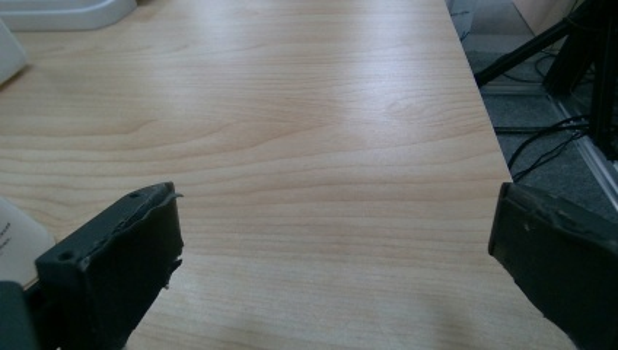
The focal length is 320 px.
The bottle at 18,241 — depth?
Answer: ~12.0 cm
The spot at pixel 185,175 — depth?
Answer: ~16.1 cm
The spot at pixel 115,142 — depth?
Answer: ~18.3 cm
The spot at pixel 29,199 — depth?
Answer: ~15.9 cm
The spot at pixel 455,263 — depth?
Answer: ~11.9 cm
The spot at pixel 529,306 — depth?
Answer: ~10.7 cm
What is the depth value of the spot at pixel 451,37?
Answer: ~23.5 cm
